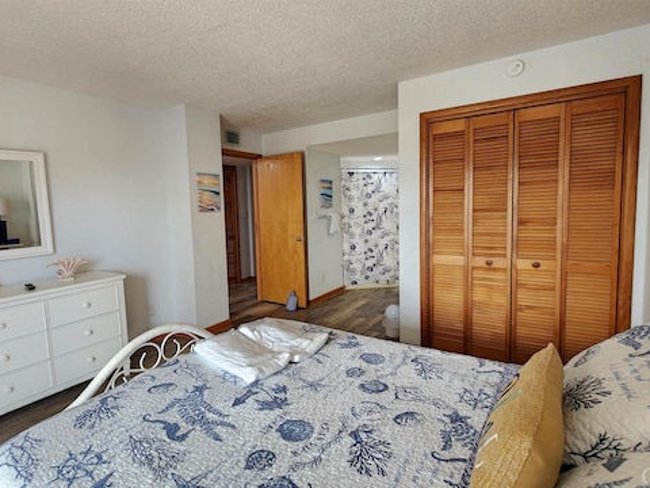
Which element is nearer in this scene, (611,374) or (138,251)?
(611,374)

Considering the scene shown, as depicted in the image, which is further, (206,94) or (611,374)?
(206,94)

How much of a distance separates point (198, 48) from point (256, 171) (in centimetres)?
272

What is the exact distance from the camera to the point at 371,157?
579 cm

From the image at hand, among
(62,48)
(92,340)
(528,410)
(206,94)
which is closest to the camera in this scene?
(528,410)

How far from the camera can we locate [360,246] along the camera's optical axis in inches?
231

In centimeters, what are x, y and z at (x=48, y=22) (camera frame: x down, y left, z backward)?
(-119, 149, -178)

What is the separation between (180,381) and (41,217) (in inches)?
84.8

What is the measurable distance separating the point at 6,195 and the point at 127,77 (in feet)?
4.16

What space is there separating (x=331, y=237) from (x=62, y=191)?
3437 millimetres

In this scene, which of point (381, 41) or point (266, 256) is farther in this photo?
point (266, 256)

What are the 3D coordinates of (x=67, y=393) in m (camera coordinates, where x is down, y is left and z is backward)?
(1.12, 1.94, -2.50)

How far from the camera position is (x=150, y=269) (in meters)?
3.49

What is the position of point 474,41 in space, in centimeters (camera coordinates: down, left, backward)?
(-132, -95, -248)

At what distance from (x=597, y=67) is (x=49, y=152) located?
4025 mm

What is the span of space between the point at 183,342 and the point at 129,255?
1.07 m

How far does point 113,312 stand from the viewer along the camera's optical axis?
8.76 feet

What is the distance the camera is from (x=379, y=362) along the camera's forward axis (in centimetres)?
168

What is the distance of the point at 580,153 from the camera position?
8.85ft

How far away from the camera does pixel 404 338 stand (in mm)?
3348

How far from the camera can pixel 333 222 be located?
527cm

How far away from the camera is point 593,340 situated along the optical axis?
2767 millimetres

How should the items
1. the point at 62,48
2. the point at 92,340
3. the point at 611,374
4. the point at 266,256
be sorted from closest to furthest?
the point at 611,374, the point at 62,48, the point at 92,340, the point at 266,256
